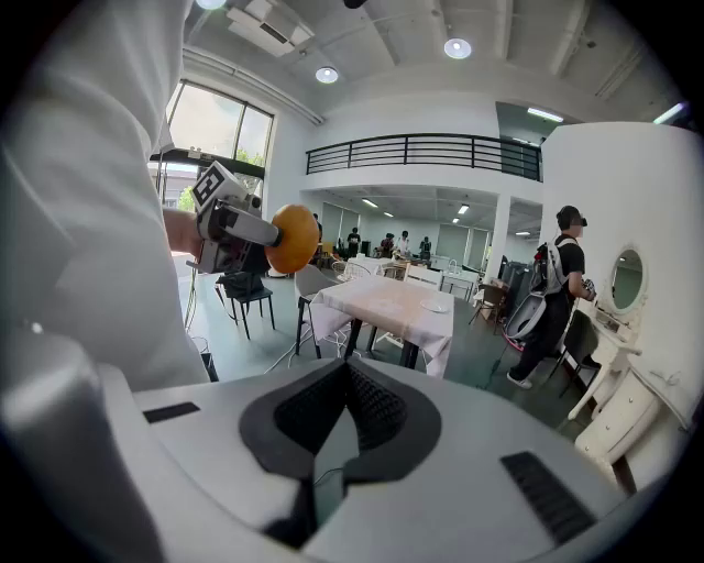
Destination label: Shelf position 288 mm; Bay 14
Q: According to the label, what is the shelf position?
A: 288 mm
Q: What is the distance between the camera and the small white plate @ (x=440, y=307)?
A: 34.1 inches
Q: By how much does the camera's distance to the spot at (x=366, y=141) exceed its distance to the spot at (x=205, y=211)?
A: 137.7 inches
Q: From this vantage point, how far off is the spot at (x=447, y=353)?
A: 23.3 inches
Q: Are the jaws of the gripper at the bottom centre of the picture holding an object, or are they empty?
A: They are empty.
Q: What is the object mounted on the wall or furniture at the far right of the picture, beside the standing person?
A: It is an oval mirror in a white frame.
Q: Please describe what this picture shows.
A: The picture is a wide-angle view over a gripper into a large white room with tables, chairs, an upper level with a railing, and several people.
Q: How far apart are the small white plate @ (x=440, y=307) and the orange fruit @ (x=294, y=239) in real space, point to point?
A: 35.7 inches
